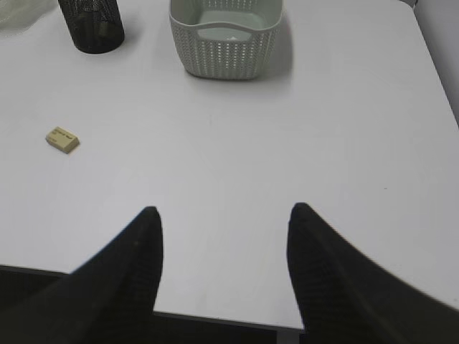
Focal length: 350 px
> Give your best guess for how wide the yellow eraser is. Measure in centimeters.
2.3 centimetres
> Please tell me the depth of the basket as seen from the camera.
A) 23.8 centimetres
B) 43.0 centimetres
B)
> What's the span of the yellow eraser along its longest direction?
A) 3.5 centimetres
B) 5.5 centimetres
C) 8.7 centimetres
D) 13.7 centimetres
A)
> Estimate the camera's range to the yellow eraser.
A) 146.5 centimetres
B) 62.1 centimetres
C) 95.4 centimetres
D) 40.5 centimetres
D)
